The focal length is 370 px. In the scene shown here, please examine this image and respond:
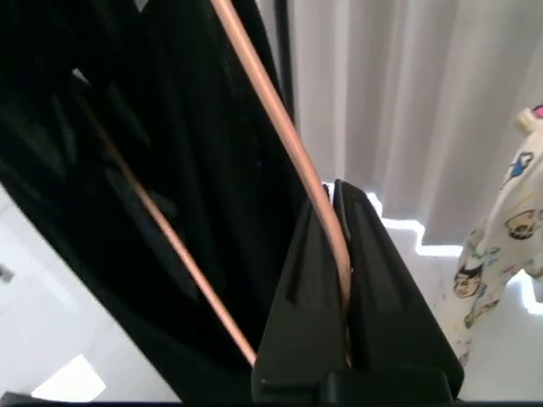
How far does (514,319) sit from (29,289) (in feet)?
5.449

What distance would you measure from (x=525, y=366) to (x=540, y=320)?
0.514 ft

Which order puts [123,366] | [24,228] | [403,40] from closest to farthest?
1. [403,40]
2. [123,366]
3. [24,228]

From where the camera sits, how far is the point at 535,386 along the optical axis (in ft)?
3.116

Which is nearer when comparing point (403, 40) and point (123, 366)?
point (403, 40)

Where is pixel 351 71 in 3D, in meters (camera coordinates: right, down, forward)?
(0.234, -0.384, 1.051)

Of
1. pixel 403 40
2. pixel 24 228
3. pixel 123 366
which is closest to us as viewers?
pixel 403 40

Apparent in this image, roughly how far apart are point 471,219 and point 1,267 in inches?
66.80

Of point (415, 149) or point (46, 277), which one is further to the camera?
point (46, 277)

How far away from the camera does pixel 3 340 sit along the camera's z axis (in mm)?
1276

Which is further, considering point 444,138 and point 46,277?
point 46,277

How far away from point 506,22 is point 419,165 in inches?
17.65

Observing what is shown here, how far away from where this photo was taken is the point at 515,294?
1.103 meters

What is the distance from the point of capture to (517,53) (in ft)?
2.311

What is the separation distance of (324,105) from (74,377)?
1.145 m

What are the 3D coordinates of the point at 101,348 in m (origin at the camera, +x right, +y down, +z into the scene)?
(-0.539, 0.464, 1.209)

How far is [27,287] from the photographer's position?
1406 mm

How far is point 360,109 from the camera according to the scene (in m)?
1.110

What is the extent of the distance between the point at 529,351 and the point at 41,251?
1763 mm

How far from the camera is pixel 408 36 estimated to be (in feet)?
2.826

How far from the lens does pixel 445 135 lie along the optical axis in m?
0.935

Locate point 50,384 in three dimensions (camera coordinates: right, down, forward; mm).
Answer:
(-666, 550, 1156)

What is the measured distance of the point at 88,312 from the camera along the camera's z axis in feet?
4.278
